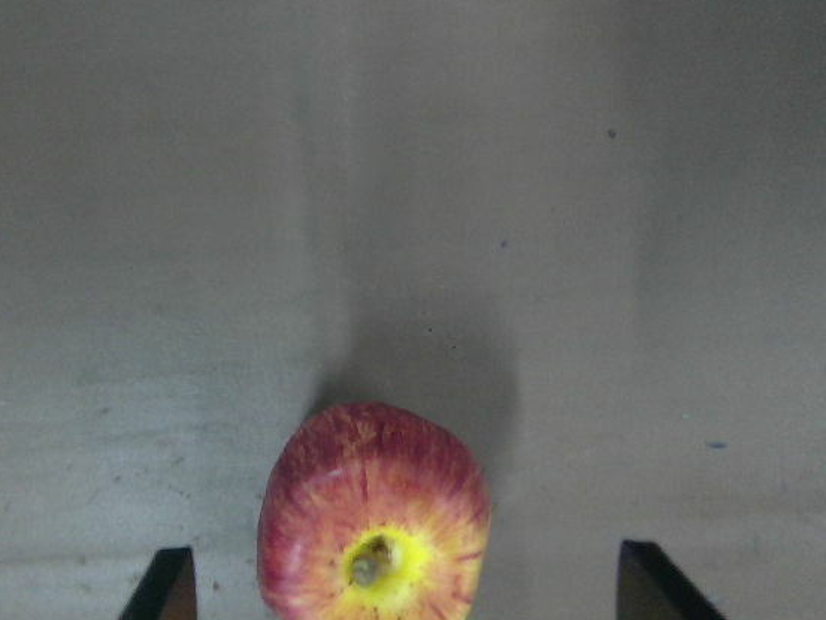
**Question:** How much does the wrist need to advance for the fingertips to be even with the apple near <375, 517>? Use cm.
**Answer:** 1.4 centimetres or so.

